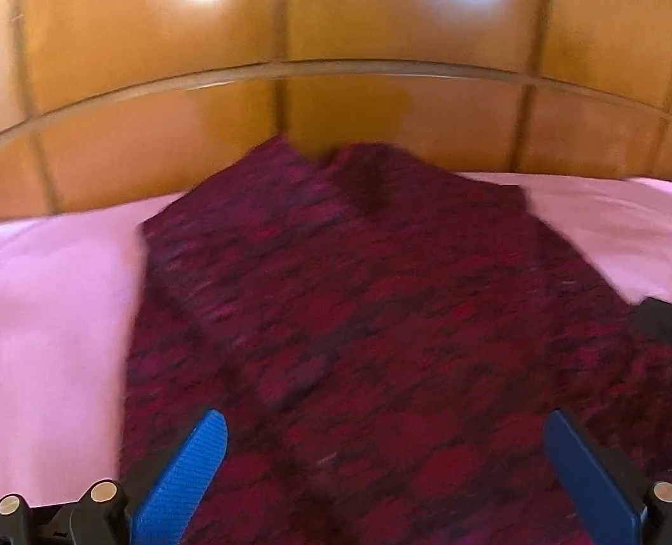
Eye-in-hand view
Operator: What's the range from the camera to the spot at (83, 287) (cm)? Just the number.
Robot: 31.5
Operator: distance from camera to the spot at (125, 422) (cm)? Just the number.
Robot: 20.4
Operator: Could you estimate how far the spot at (303, 40) is from the camera (cm)? Just the number.
Robot: 39.6
Operator: Distance of the spot at (125, 422) relative to the spot at (303, 40) (cm)? Just the number.
Robot: 41.6
Operator: In three-dimensional space, how far apart are the spot at (133, 335) and the spot at (415, 72) (cm)? Just the number.
Robot: 42.7
Operator: What distance is there between the spot at (309, 103) and the spot at (83, 287) (cm)? Just the number.
Robot: 32.8
Operator: Camera-to-spot at (133, 136) range (cm)? Just the number.
Robot: 43.6
Operator: what depth is the spot at (309, 103) at
Use cm. Just the number.
Robot: 45.0
